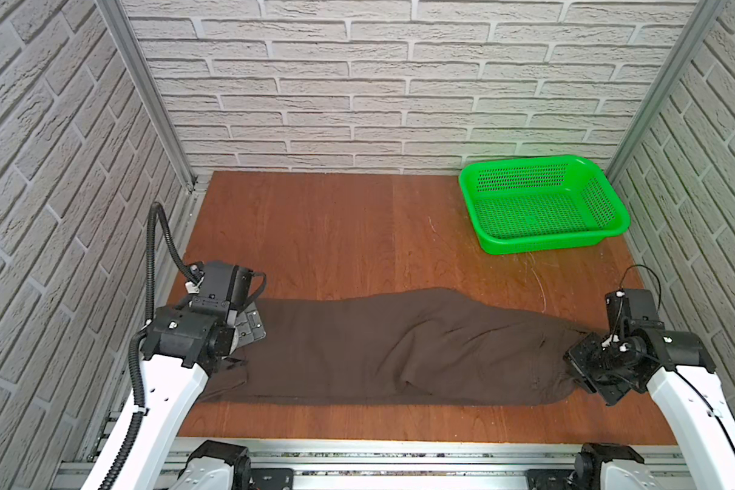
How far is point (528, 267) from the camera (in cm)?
107.1
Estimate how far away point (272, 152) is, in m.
1.213
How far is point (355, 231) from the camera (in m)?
1.133
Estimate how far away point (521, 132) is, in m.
1.171
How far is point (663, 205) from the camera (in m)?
1.056
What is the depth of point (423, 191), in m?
1.237
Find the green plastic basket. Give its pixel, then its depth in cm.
(536, 203), 119.9 cm
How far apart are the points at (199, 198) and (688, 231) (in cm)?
121.4
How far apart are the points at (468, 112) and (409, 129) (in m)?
0.155
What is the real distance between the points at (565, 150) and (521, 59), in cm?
33.8
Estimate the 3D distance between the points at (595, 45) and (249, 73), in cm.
78.8
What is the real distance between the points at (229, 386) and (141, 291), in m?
0.367
